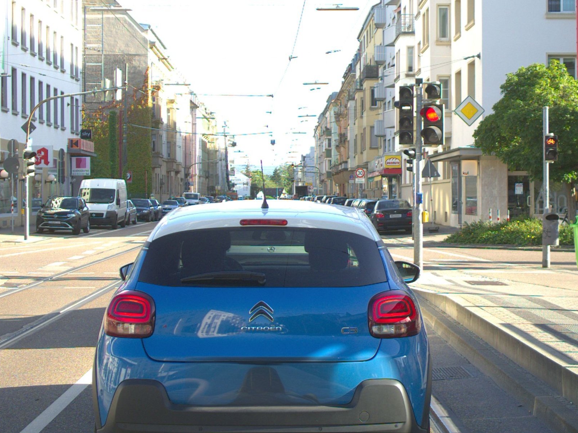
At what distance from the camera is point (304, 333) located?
5.86 meters

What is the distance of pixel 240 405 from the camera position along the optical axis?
5.81m

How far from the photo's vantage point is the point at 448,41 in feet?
185

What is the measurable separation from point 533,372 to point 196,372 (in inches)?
184

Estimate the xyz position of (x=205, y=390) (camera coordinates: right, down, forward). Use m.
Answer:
(-0.39, 0.82, 5.83)

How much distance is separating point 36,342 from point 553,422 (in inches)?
258

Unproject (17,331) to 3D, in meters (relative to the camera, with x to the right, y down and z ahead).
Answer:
(-3.09, 1.30, 14.11)

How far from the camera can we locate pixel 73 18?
68.8m

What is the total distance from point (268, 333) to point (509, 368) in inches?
186

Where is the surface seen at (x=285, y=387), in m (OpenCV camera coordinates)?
(-0.01, 0.80, 5.84)

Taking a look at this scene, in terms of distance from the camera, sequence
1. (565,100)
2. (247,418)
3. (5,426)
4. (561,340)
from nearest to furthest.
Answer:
(247,418)
(5,426)
(561,340)
(565,100)

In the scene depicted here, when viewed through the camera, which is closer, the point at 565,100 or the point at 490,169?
the point at 565,100

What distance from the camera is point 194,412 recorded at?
5.82 m

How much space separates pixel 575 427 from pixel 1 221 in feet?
152

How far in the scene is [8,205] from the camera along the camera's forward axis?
175 feet

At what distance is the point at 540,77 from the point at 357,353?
3617 cm

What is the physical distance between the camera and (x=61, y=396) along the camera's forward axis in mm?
9304

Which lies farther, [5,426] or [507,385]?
[507,385]

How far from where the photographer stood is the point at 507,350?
11.0 m

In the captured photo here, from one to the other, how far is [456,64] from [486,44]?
6982 millimetres

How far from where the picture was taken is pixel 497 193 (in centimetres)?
4811

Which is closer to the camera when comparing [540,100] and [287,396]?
[287,396]

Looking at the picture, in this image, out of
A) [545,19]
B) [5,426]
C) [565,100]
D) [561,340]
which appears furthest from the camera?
[545,19]
